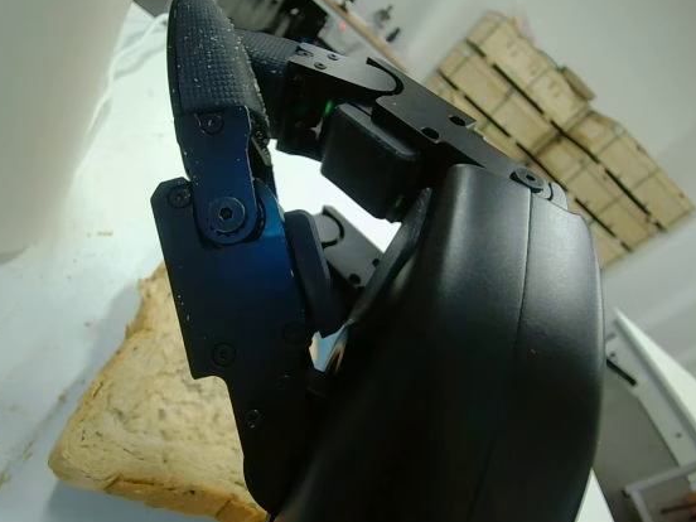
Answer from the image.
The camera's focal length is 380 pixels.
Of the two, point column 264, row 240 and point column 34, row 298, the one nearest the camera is point column 264, row 240.
